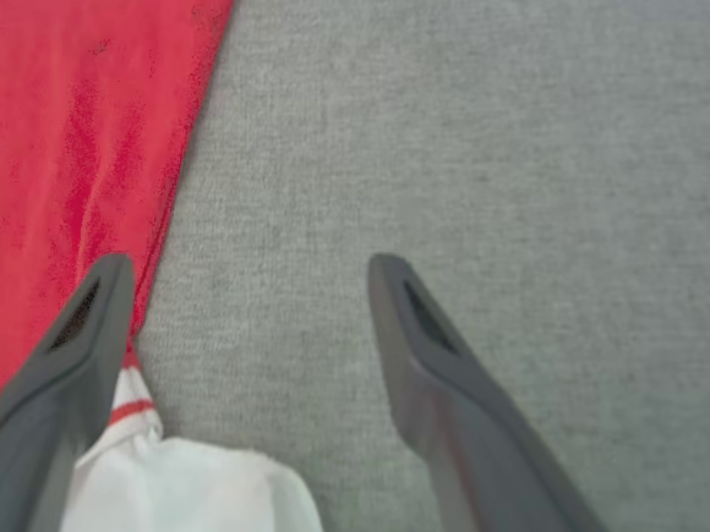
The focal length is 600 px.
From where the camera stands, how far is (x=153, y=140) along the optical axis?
0.618ft

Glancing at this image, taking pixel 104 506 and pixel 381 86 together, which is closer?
pixel 104 506

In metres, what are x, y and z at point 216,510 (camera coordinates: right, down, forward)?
(-0.031, 0.055, 0.133)

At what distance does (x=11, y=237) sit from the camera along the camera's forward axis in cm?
17.4

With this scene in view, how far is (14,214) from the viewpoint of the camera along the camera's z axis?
17.8cm

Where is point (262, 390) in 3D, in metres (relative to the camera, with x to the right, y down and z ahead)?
(-0.024, 0.033, 0.156)

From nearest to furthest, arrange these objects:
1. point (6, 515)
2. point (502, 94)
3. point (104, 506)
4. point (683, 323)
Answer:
1. point (6, 515)
2. point (104, 506)
3. point (683, 323)
4. point (502, 94)

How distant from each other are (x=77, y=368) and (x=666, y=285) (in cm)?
14.7

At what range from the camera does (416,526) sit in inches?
5.78

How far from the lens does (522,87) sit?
0.19m

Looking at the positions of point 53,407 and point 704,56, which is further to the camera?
point 704,56

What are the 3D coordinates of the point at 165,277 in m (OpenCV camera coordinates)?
(-0.055, 0.003, 0.168)

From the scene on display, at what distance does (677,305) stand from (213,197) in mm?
127

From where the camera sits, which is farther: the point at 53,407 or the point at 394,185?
the point at 394,185

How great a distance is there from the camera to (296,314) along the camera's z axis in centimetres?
16.3

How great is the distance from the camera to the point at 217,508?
133mm

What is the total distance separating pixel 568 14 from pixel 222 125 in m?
0.12

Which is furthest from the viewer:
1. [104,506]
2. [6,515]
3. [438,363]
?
[104,506]

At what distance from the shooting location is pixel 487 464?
7.4 centimetres

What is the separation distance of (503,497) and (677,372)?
10.6 centimetres

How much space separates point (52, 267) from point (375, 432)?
105 mm

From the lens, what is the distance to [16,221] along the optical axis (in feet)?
0.58

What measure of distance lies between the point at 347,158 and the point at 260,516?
0.342 feet
